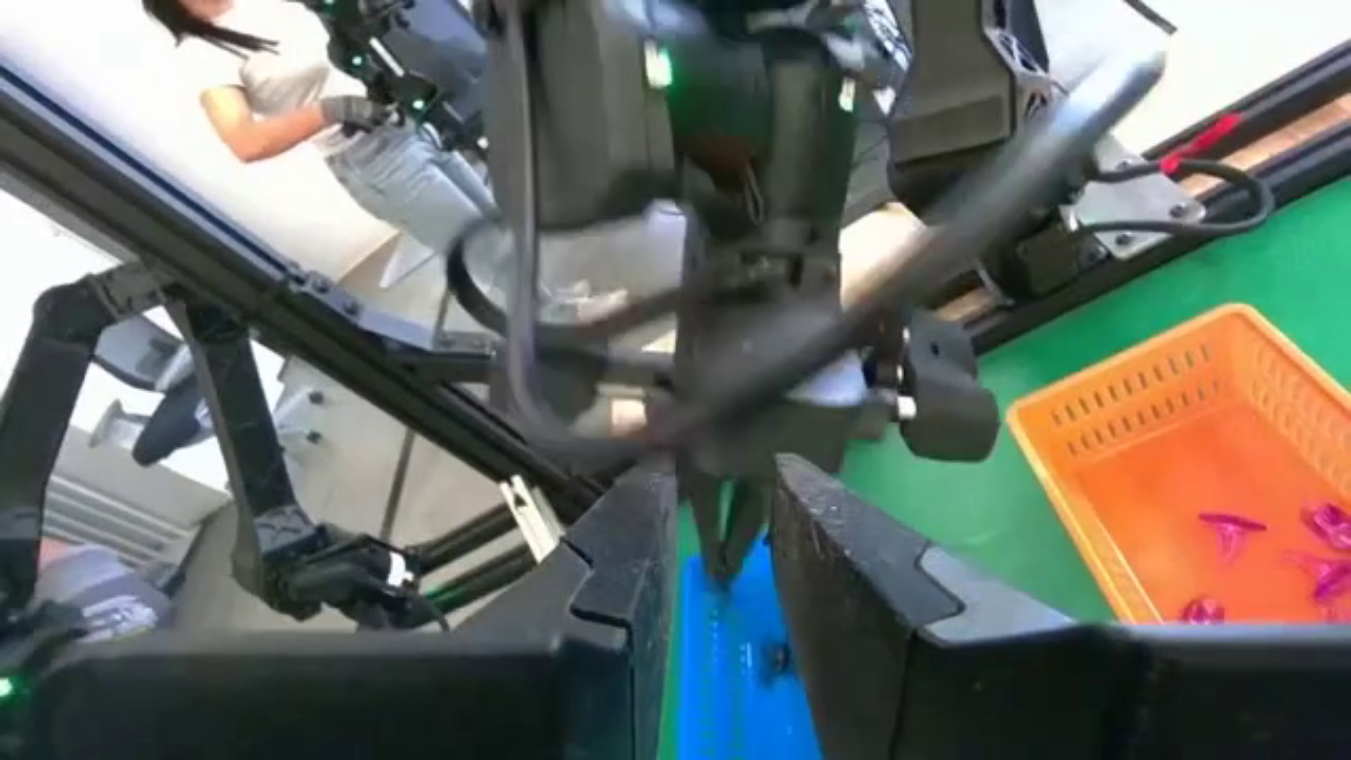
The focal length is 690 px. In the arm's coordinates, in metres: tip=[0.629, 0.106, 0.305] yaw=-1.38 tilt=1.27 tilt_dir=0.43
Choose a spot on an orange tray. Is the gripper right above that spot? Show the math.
Orange tray: at (1193, 429)
Spot straight below the gripper: below the picture
Offset right in the picture ≈ 0.103 m
Offset up in the picture ≈ 0.164 m
Picture right, in the arm's axes = (cos(yaw), sin(yaw)) = (cos(-1.38), sin(-1.38)) = (0.190, -0.982)
Picture up, in the arm's axes = (-sin(yaw), cos(yaw)) = (0.982, 0.190)
Move = offset right · picture right + offset up · picture up = 0.103 · (0.190, -0.982) + 0.164 · (0.982, 0.190) = (0.181, -0.070) m
Target = tip + move = (0.629, 0.106) + (0.181, -0.070) = (0.810, 0.036) m
Length of the move = √(0.181² + (-0.070)²) = 0.194 m
Lined up (within 0.02 m)? 0.194 ≥ 0.02, so no
